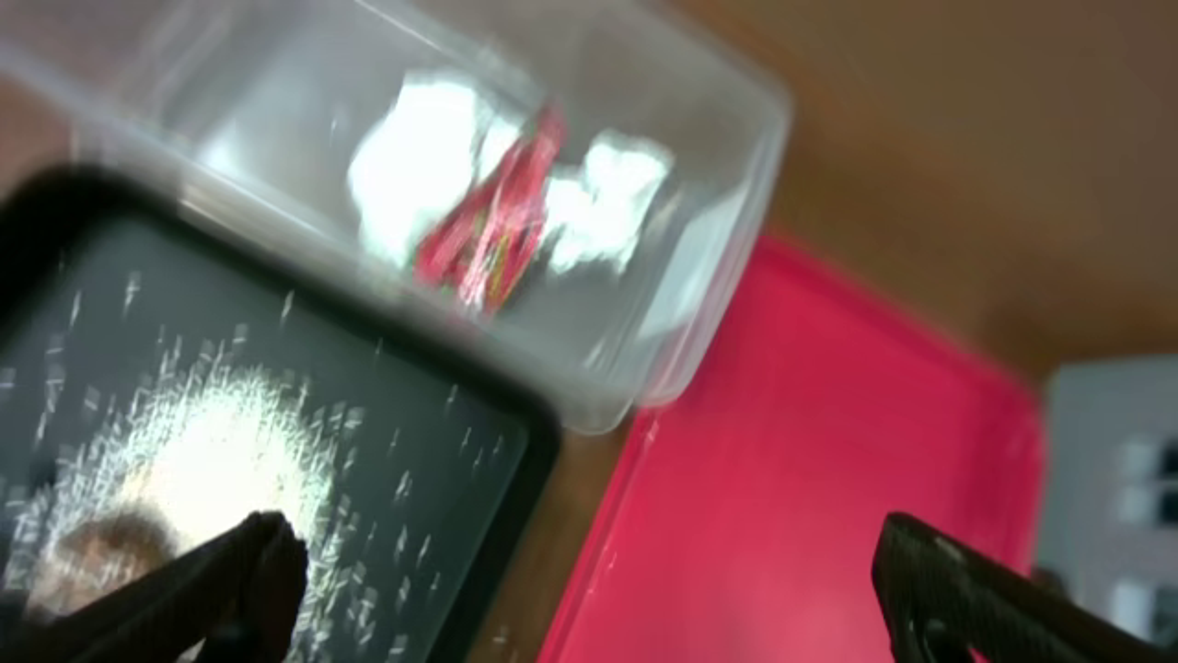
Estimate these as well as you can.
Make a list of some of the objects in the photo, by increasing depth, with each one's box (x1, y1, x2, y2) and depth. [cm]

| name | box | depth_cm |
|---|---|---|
| black tray | [0, 168, 560, 661] | 28.7 |
| clear plastic container | [0, 0, 791, 433] | 32.8 |
| red plastic packet | [414, 107, 565, 311] | 32.9 |
| red tray | [539, 239, 1044, 663] | 36.3 |

